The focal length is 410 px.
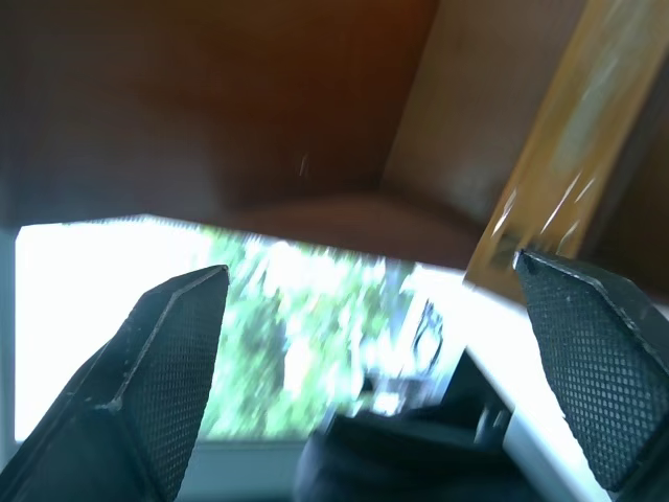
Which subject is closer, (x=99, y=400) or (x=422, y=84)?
(x=99, y=400)

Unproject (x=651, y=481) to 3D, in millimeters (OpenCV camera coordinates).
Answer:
(50, 37, 65)

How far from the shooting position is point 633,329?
0.066 m

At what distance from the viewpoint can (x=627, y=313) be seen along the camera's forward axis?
0.069m

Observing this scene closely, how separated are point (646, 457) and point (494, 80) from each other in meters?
0.272

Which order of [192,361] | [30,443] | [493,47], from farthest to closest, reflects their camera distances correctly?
1. [493,47]
2. [192,361]
3. [30,443]

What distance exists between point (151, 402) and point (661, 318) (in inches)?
3.39

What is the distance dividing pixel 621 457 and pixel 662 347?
0.020m

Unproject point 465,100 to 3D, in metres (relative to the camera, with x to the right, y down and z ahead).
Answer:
(0.093, -0.108, 0.292)

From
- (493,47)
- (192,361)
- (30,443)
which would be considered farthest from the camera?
(493,47)

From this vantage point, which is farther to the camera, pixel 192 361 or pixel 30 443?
pixel 192 361

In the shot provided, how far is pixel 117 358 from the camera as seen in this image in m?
0.064

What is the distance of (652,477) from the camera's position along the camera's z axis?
0.212 feet

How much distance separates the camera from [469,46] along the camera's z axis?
0.288m

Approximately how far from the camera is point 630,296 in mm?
73

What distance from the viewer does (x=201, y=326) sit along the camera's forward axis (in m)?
0.087

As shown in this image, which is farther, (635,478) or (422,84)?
(422,84)

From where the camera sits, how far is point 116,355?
65 mm

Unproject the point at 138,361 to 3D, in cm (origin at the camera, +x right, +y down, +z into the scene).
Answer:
(-3.0, 1.7, 6.3)

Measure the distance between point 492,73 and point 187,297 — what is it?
278mm

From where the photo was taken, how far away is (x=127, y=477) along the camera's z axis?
65mm

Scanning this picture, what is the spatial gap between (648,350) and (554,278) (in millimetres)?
27

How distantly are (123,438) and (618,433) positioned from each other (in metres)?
0.080
